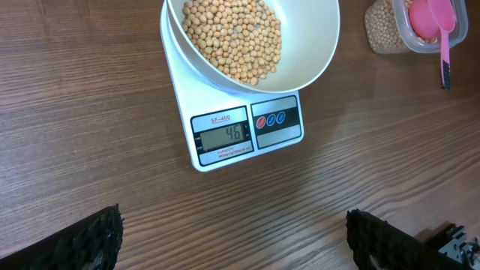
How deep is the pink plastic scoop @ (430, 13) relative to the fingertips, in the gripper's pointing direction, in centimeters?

33.2 centimeters

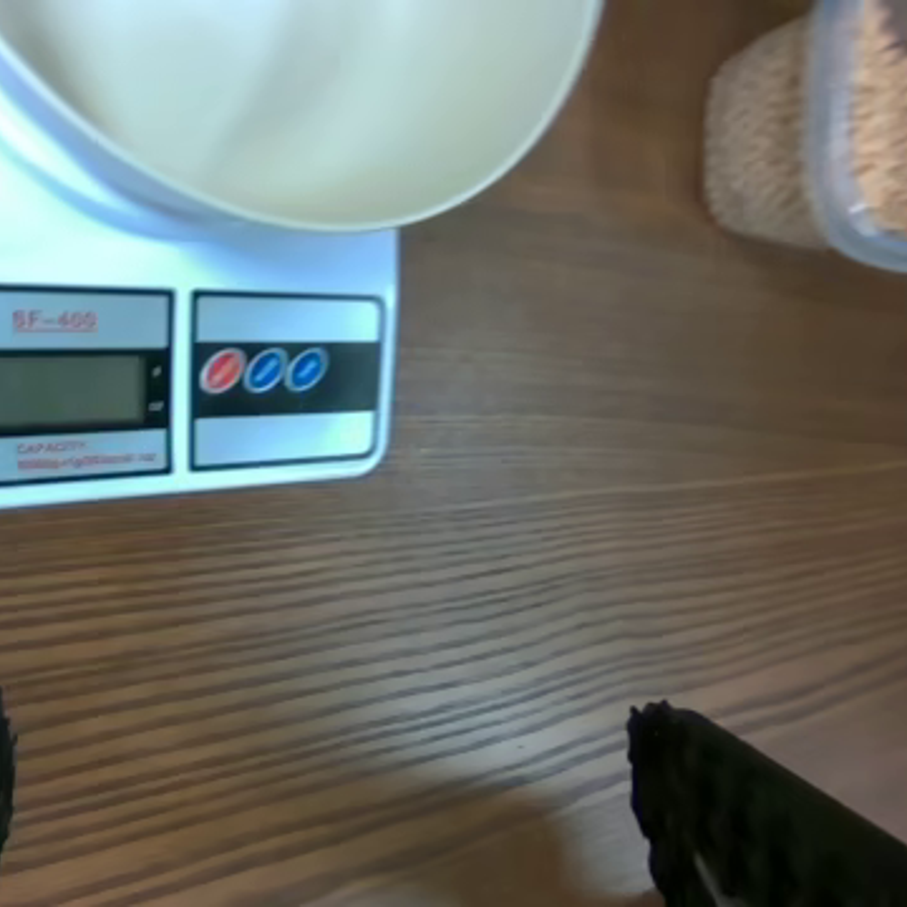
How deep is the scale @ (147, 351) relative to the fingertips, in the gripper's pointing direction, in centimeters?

15.7 centimeters

